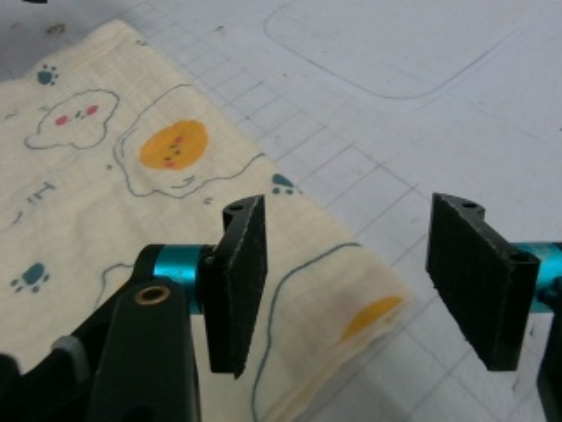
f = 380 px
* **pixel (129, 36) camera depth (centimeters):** 29.5
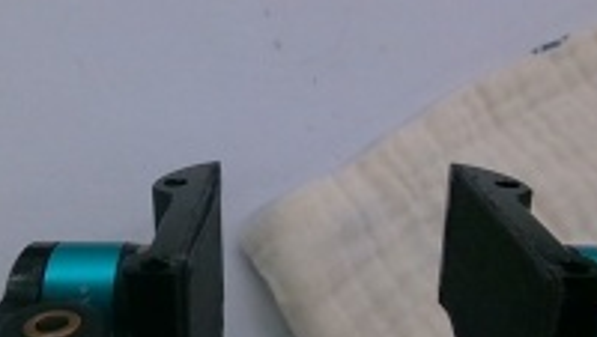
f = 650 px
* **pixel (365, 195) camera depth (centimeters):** 16.5
